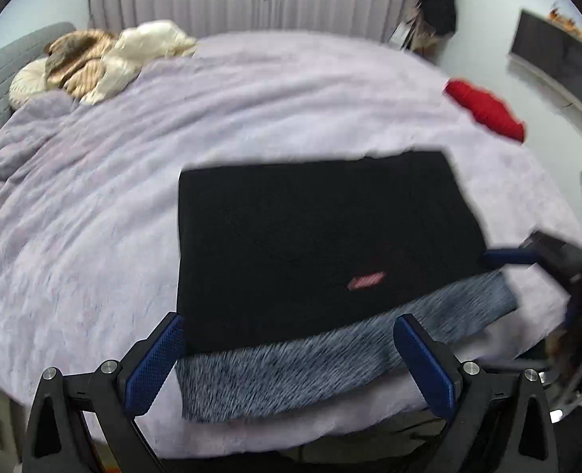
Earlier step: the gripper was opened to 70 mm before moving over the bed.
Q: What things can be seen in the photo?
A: Folded black and grey garment, pale bedding, bunched cream and tan cloth, red item, gripper fingers
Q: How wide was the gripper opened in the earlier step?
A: The gripper was opened to 70 mm.
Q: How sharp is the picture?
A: Blurry, as if from motion
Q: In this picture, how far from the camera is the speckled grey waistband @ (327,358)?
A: 11.8 cm
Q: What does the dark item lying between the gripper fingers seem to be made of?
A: It seems to be made of soft fabric.
